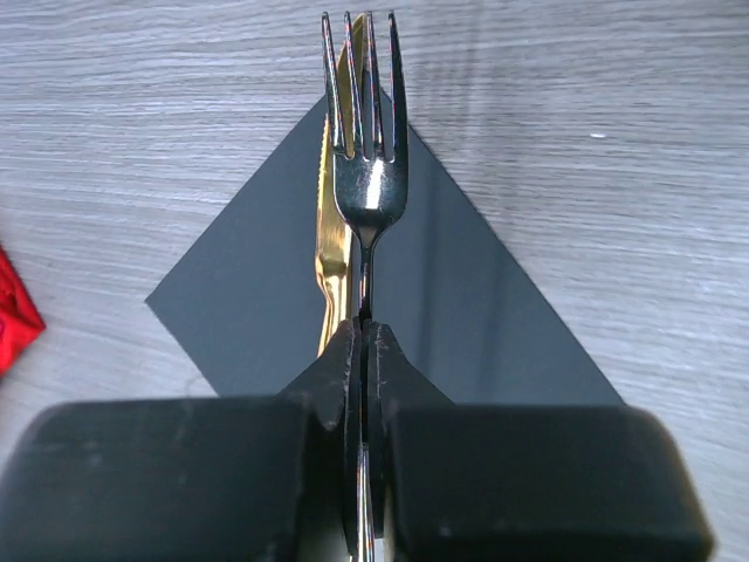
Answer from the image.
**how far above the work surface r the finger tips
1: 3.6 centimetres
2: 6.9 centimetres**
2

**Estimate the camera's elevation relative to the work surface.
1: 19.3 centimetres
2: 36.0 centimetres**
1

